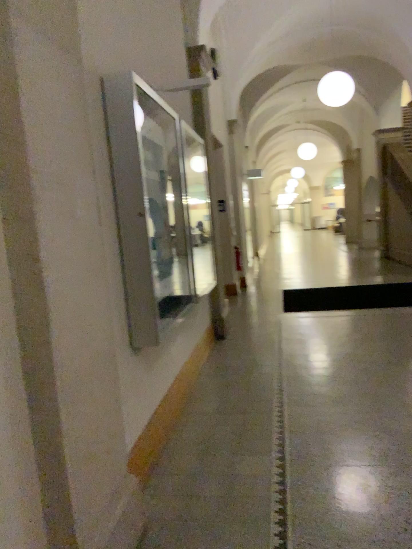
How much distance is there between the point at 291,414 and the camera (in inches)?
125

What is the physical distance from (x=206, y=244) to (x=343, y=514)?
2973 mm

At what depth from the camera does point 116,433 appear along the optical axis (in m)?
2.00

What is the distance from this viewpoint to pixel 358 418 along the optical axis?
303cm

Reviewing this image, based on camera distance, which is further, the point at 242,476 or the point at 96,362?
the point at 242,476

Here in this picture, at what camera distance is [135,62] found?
10.4ft

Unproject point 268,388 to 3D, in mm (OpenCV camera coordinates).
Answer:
(506, 960, 3682)

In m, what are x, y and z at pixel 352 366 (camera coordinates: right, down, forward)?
(1.27, 0.85, 3.98)

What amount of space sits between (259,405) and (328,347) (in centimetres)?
147

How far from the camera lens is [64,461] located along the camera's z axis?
60.5 inches

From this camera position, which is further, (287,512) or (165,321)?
(165,321)

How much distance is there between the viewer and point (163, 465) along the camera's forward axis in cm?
265

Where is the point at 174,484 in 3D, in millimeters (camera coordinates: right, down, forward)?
(-167, 1155, 2453)

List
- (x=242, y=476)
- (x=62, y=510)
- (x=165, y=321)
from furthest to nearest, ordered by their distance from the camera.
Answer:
(x=165, y=321), (x=242, y=476), (x=62, y=510)

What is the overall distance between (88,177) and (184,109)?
250 cm

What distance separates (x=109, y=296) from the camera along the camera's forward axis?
2.22 meters

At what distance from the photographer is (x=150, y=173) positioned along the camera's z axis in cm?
298

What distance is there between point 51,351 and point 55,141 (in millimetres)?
730

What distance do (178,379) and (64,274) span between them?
2.28 m

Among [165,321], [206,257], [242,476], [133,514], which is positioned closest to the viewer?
[133,514]

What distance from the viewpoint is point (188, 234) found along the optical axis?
3705 mm

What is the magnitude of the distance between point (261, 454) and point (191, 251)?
1715 mm

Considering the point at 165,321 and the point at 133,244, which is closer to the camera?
the point at 133,244
